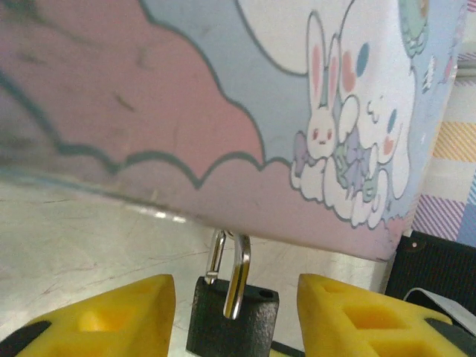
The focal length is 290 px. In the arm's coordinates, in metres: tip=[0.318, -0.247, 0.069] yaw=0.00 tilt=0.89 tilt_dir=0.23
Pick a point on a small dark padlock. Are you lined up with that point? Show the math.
Small dark padlock: pixel (233, 312)
Where the gripper would land if lowered straight down: (227, 285)
Error right in the picture ≈ 0.001 m
Error up in the picture ≈ -0.009 m
Picture right, in the arm's axes = (cos(yaw), sin(yaw)) = (cos(0.00), sin(0.00)) = (1.000, 0.000)
Picture up, in the arm's axes = (-sin(yaw), cos(yaw)) = (0.000, 1.000)
Move = error right × picture right + error up × picture up = 0.001 × (1.000, 0.000) + (-0.009) × (0.000, 1.000) = (0.001, -0.009) m
Goal = tip + move = (0.318, -0.247) + (0.001, -0.009) = (0.319, -0.256) m
Distance to move = √(0.001² + (-0.009)²) = 0.009 m
Lined up (within 0.02 m)? 0.009 < 0.02, so yes
